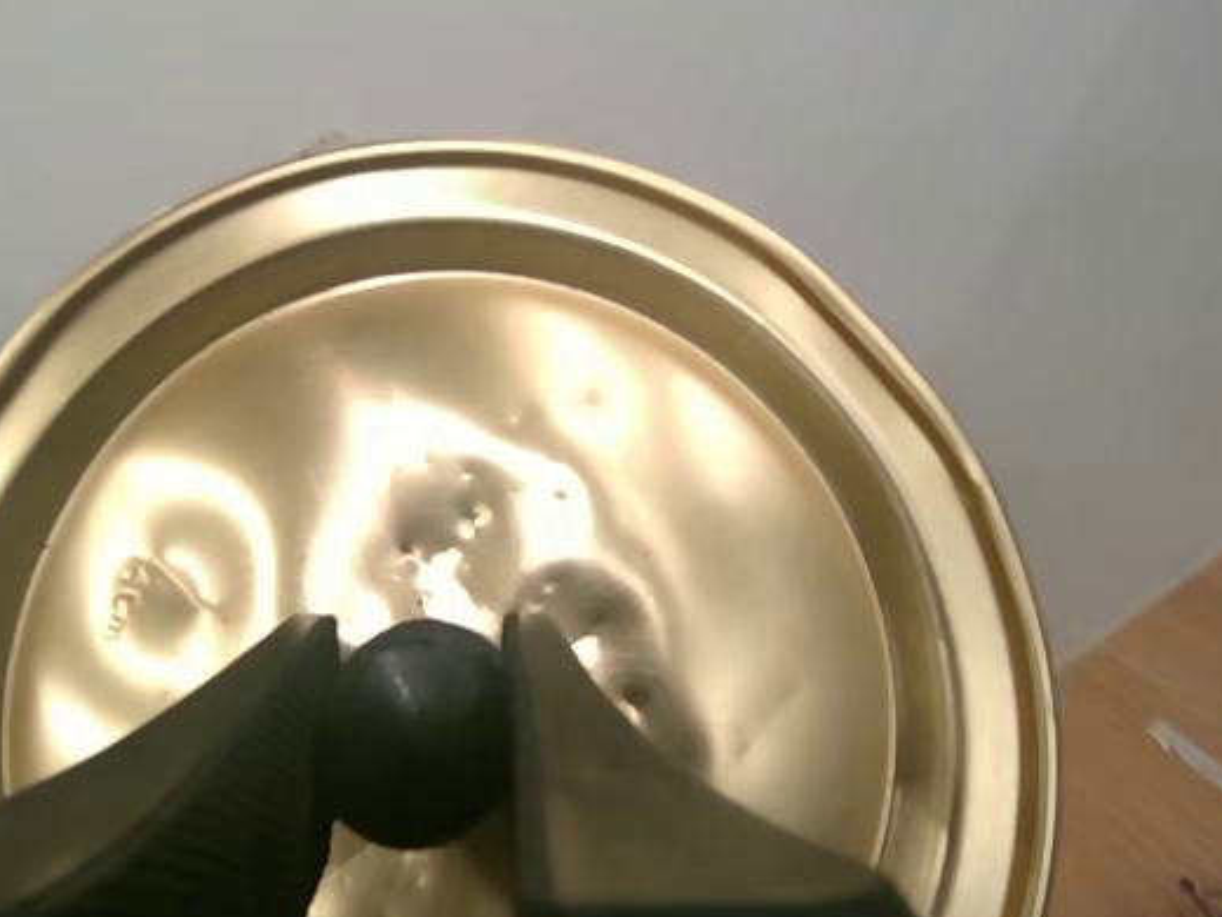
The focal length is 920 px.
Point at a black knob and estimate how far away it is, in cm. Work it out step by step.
Pixel: (421, 734)
Edge pixels: (415, 621), (415, 847)
Size in the image = 847 − 621 = 226 px
Actual size ≈ 2.7 cm
Depth = focal length × actual size / size in the image = 920 × 2.7 / 226 = 11.0 cm
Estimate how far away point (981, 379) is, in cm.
41.9
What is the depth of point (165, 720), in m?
0.088
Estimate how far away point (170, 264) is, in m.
0.140
